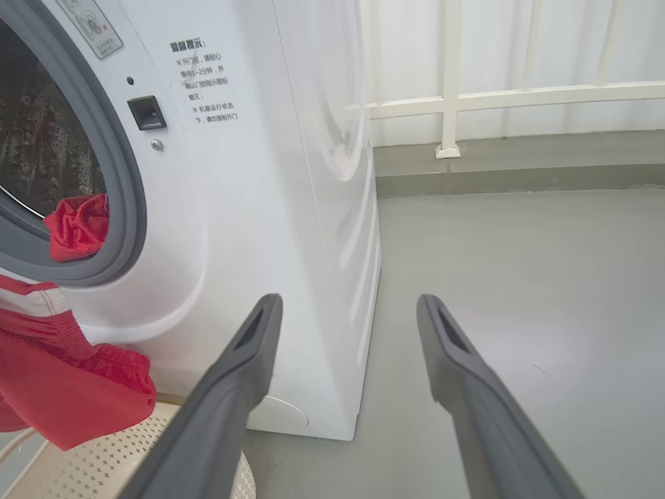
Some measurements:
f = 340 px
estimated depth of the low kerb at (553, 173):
39 inches
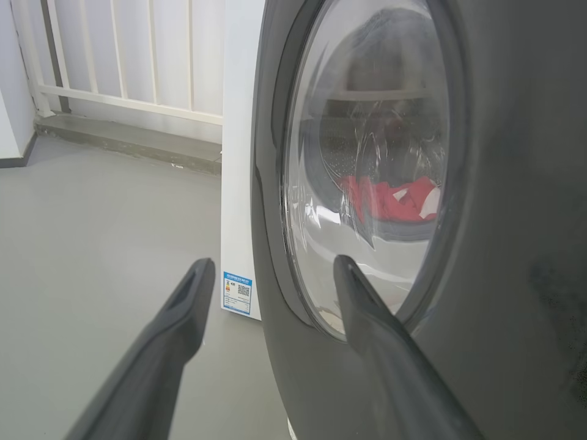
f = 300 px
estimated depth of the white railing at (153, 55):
42 inches
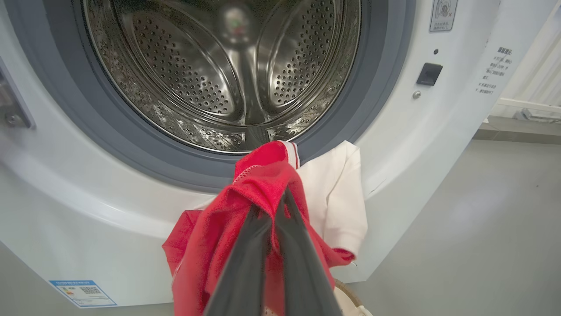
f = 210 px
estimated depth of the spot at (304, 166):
10 inches
